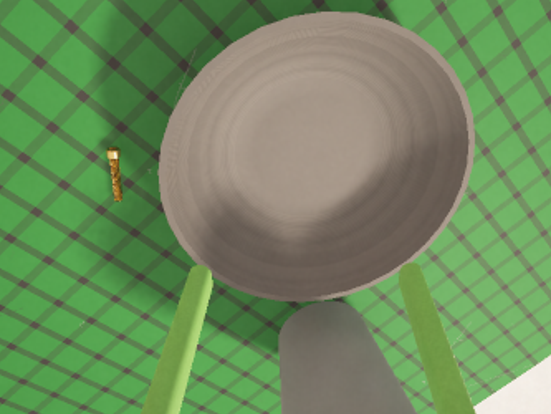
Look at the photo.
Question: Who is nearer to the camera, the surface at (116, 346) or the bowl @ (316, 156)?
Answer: The bowl @ (316, 156) is nearer the lens.

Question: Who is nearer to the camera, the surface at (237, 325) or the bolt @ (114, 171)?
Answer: The bolt @ (114, 171) is nearer the lens.

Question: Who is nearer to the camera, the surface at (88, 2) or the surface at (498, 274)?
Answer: The surface at (88, 2) is nearer the lens.

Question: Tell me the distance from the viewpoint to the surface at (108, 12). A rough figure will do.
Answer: Looks like 7 inches.

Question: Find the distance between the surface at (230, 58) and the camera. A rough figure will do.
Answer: Roughly 6 inches from the viewpoint.

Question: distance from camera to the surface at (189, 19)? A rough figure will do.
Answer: Approximately 7 inches.

